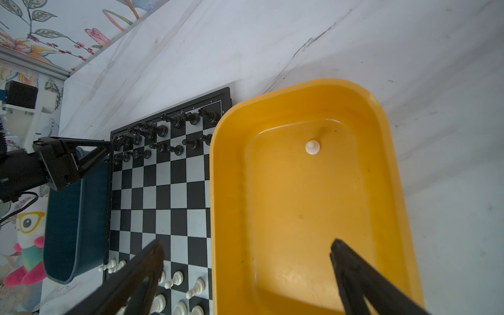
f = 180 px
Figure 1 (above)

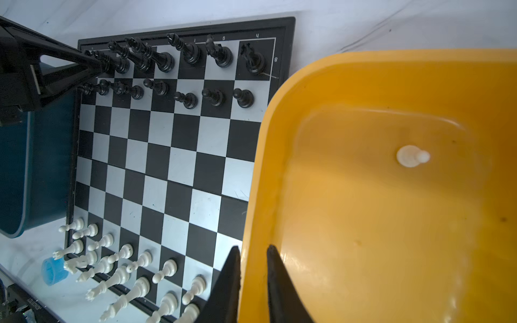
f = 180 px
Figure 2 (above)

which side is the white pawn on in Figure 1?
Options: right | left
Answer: left
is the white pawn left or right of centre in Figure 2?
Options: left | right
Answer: left
